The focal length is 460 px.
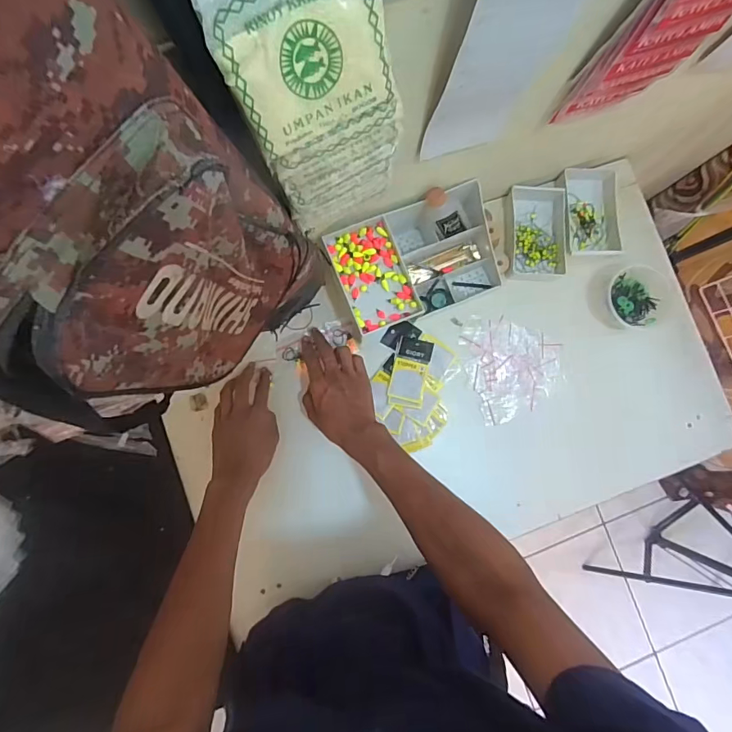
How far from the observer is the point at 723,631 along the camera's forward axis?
4.404ft

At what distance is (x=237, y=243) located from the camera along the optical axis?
0.28 meters

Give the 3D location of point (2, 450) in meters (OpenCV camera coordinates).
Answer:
(-0.457, 0.106, 0.609)

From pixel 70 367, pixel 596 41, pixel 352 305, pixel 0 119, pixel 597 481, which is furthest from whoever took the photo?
pixel 597 481

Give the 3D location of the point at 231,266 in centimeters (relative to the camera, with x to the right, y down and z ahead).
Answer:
(-8.6, -6.5, 29.9)

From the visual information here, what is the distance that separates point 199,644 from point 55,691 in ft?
1.19

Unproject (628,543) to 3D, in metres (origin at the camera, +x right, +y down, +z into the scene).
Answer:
(0.799, 0.537, 1.374)

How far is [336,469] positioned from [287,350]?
0.609 feet

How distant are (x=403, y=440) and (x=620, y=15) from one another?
20.59 inches

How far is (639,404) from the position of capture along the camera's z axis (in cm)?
68.5

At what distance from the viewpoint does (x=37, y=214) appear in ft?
0.61

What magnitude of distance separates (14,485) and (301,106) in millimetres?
651

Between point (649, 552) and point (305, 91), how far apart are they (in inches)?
61.35

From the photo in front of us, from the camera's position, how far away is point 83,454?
649mm

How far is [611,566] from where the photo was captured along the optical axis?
1.33 meters

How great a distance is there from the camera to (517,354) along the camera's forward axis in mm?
688

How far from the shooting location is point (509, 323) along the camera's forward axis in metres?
0.70

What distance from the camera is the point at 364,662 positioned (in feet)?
1.44

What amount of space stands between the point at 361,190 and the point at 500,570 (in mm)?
350

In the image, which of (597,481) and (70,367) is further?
(597,481)

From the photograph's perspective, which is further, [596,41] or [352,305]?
[352,305]

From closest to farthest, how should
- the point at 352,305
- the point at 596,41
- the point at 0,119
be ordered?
the point at 0,119 → the point at 596,41 → the point at 352,305
